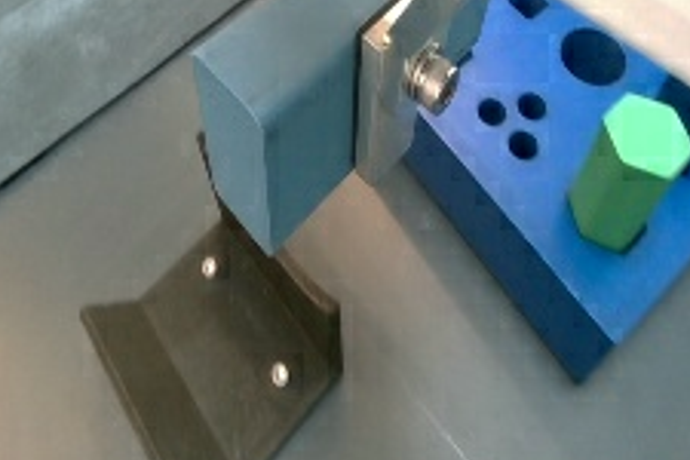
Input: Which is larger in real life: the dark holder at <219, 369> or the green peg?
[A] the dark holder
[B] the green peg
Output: A
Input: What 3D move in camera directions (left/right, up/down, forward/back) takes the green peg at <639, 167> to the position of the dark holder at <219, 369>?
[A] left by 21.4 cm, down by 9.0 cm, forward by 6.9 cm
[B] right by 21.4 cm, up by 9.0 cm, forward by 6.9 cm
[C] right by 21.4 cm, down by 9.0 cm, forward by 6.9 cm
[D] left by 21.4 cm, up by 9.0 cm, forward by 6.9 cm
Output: A
